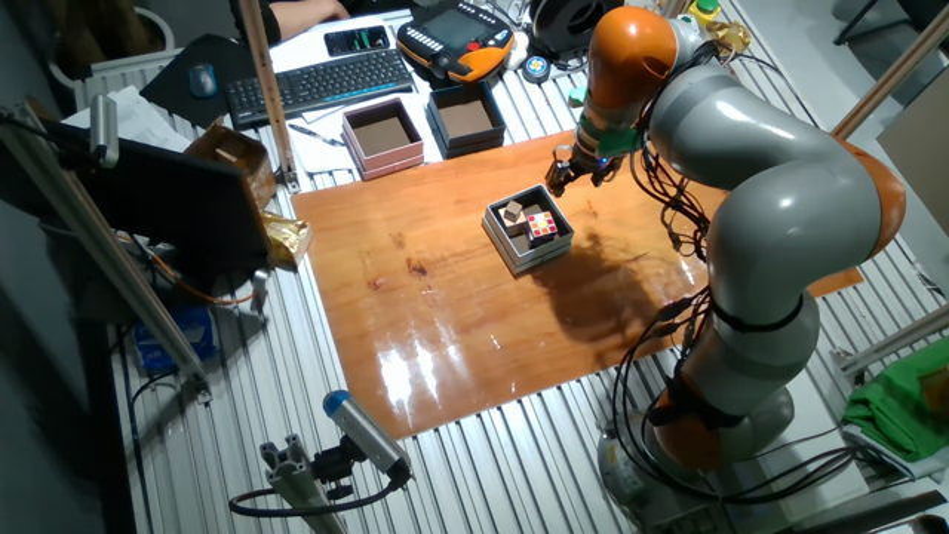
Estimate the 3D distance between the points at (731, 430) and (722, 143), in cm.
38.7
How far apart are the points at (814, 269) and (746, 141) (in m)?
0.183
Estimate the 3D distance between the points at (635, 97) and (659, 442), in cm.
51.1
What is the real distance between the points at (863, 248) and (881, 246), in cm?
3.2
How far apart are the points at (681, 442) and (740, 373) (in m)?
0.148
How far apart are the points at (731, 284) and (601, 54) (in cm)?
41.8
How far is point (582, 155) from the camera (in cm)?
120.2
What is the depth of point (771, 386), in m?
0.862
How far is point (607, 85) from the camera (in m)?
1.007
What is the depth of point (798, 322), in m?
0.791
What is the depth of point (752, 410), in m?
0.891
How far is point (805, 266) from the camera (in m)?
0.706
